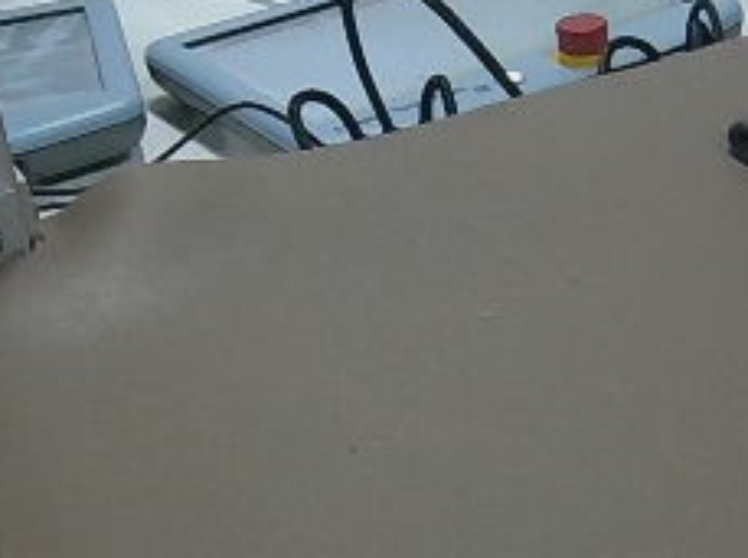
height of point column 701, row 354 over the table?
It's 0.0 cm up.

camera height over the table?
It's 22.4 cm up.

